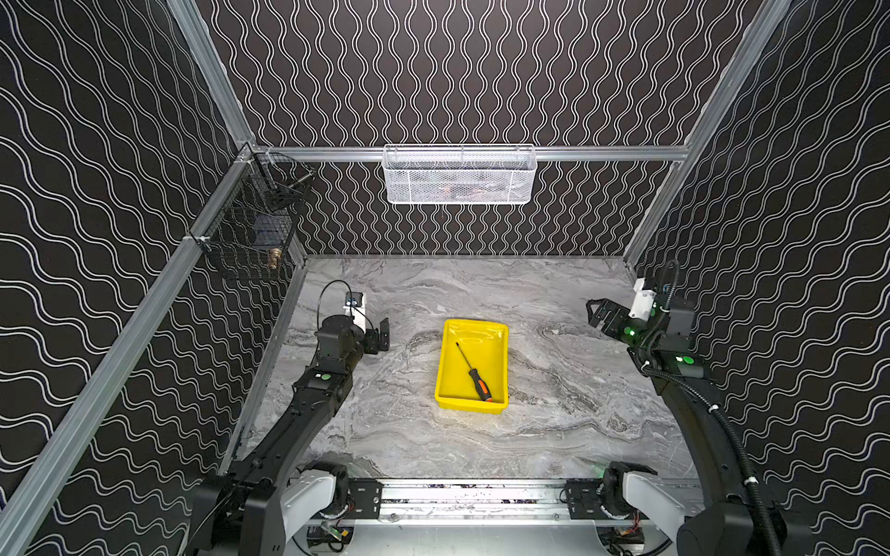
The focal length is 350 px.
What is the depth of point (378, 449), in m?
0.834
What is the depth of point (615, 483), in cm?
67.4
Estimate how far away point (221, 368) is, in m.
0.843
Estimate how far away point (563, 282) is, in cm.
115.8
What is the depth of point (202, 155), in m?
0.777
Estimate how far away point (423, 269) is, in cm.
120.2
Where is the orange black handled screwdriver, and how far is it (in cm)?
(482, 388), 89.4 cm
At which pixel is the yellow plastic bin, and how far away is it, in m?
(485, 345), 1.007 m
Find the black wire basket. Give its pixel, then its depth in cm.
(252, 234), 93.8 cm
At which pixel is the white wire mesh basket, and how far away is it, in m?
(458, 174), 0.617 m
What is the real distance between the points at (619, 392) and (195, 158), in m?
1.166
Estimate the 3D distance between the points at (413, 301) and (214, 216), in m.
0.570
